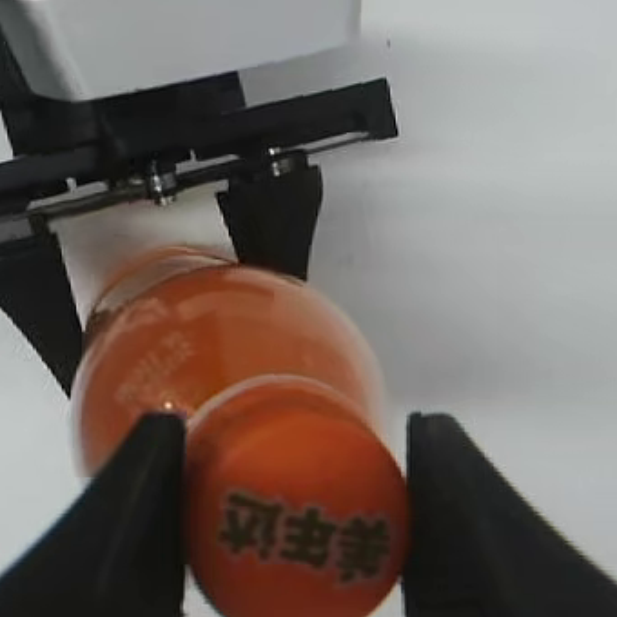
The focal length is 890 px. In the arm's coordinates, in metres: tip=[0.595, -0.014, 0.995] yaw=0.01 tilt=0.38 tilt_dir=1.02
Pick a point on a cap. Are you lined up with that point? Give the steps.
Cap: pixel (294, 528)
Spot straight below the gripper: (299, 485)
Error right in the image ≈ -0.004 m
Error up in the image ≈ -0.001 m
Image right, in the arm's axes = (cos(yaw), sin(yaw)) = (cos(0.01), sin(0.01)) = (1.000, 0.010)
Image up, in the arm's axes = (-sin(yaw), cos(yaw)) = (-0.010, 1.000)
Move = error right * image right + error up * image up = -0.004 * (1.000, 0.010) + (-0.001) * (-0.010, 1.000) = (-0.004, -0.001) m
Target = tip + move = (0.595, -0.014) + (-0.004, -0.001) = (0.591, -0.015) m
Distance to move = sqrt((-0.004)^2 + (-0.001)^2) = 0.004 m
Lined up (within 0.02 m)? 0.004 < 0.02, so yes
